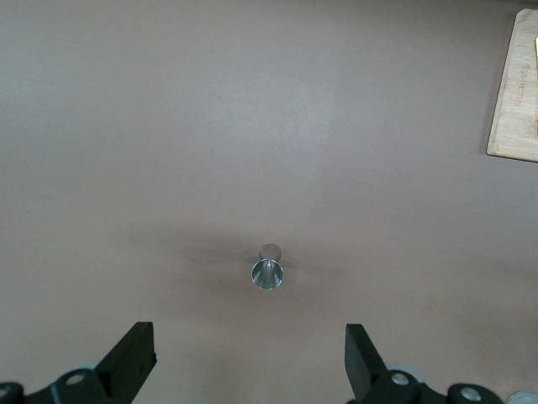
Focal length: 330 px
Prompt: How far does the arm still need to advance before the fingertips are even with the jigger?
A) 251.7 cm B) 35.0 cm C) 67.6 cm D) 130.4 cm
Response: B) 35.0 cm

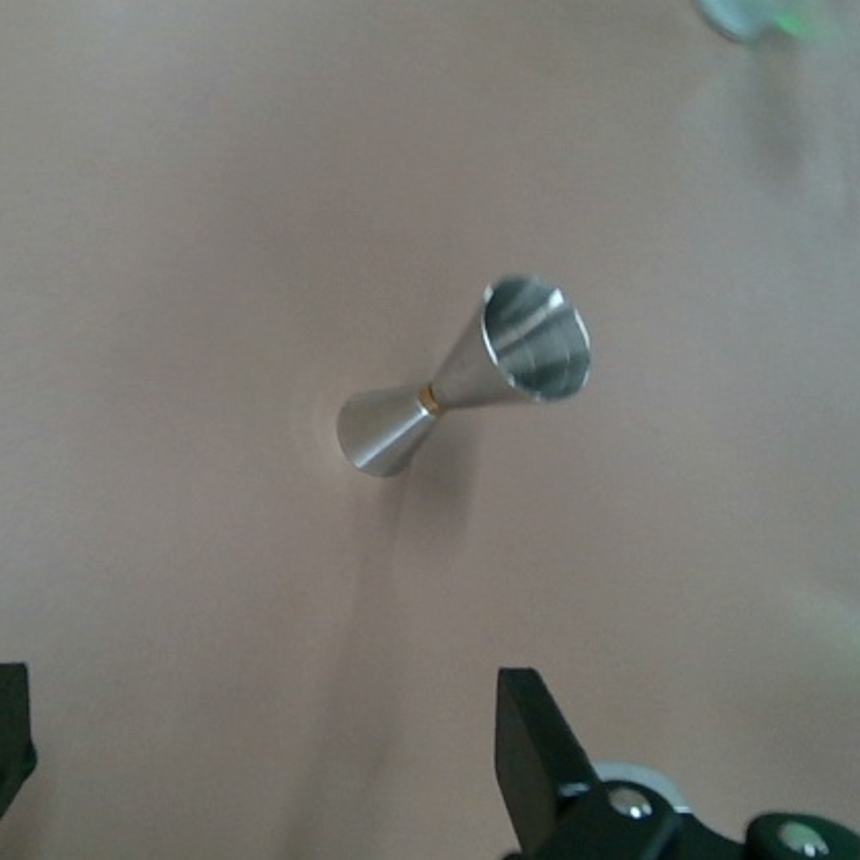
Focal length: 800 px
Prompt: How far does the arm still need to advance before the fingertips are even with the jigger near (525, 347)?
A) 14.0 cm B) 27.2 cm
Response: A) 14.0 cm

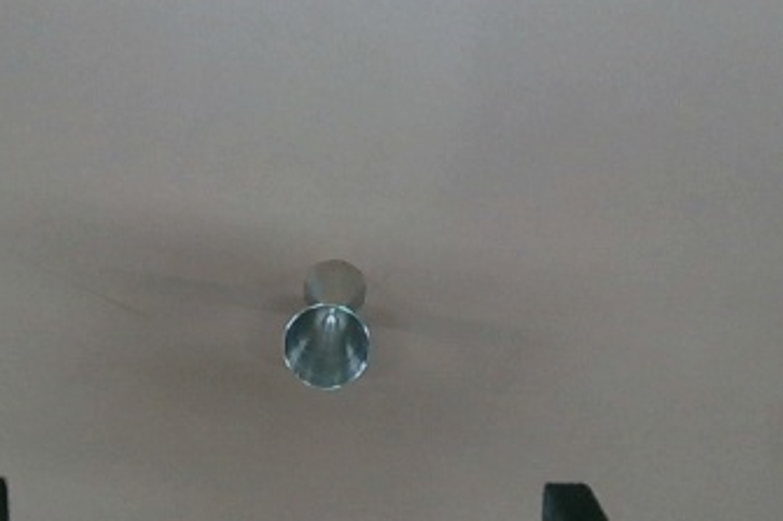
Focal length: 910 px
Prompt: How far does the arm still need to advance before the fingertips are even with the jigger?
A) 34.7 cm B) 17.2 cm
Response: A) 34.7 cm

